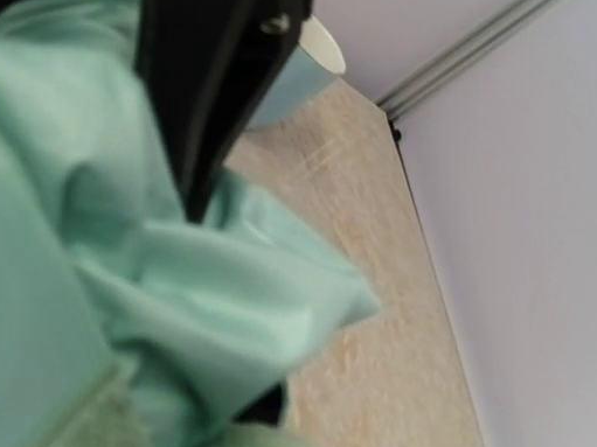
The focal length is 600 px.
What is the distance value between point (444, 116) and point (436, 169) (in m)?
0.090

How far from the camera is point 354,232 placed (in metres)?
0.631

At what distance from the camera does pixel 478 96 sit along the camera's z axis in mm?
836

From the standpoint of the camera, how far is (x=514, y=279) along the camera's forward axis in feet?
2.277

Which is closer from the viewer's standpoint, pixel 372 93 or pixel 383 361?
pixel 383 361

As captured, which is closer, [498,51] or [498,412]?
[498,412]

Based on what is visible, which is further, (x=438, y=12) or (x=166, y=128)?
(x=438, y=12)

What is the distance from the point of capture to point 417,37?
85.9 centimetres

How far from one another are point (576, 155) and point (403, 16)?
1.042ft

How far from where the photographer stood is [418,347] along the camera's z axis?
609mm

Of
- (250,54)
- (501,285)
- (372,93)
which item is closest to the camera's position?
(250,54)

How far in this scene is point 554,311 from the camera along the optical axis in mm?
643

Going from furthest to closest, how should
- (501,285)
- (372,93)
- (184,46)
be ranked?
(372,93) → (501,285) → (184,46)

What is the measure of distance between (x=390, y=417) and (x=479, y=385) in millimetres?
215

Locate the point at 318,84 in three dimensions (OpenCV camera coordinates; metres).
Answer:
(0.017, -0.122, 0.515)

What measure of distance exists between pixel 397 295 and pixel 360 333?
10.5 cm

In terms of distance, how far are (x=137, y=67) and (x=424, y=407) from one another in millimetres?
528

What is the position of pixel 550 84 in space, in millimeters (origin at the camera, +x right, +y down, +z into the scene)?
(338, -185, 749)

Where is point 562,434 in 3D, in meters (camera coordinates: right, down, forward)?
(0.280, 0.226, 0.584)

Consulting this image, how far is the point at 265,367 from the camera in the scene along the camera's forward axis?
0.080 meters

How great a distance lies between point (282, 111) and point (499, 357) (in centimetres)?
38.4

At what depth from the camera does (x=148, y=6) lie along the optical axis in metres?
0.089

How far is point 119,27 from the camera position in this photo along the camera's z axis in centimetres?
9.4
